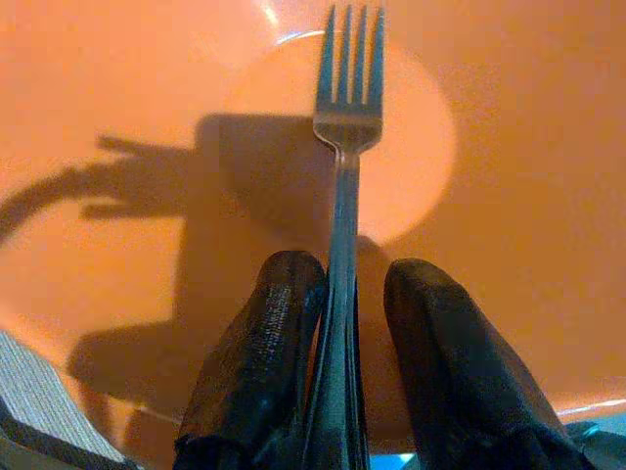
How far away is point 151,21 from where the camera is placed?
13.0 cm

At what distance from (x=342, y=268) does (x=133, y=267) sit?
0.055 meters

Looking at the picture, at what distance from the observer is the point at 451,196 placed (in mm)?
136

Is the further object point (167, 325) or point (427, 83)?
point (427, 83)

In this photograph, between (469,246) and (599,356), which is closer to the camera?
(599,356)

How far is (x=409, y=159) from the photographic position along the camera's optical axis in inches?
5.48

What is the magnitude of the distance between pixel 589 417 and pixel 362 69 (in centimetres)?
11.6

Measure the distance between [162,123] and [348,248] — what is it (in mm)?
77

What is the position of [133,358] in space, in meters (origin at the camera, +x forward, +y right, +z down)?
(0.089, -0.041, 0.028)

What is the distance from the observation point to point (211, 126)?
0.466 feet

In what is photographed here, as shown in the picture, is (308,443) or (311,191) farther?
(311,191)

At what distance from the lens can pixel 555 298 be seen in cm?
10.1

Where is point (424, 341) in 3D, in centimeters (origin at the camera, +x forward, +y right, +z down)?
(7.2, 2.0, 1.9)

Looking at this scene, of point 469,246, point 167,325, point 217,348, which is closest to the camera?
point 217,348

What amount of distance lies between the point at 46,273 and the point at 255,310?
57mm

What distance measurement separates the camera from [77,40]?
4.61 inches

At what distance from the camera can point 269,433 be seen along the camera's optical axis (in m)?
0.057

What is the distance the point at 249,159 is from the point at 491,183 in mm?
83

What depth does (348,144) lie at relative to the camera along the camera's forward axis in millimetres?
132

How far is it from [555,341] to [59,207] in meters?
0.126

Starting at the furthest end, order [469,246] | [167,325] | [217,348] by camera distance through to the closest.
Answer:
[469,246], [167,325], [217,348]

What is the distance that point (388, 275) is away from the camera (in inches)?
3.71

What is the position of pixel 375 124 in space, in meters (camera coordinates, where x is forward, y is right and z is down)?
(0.134, 0.020, -0.037)
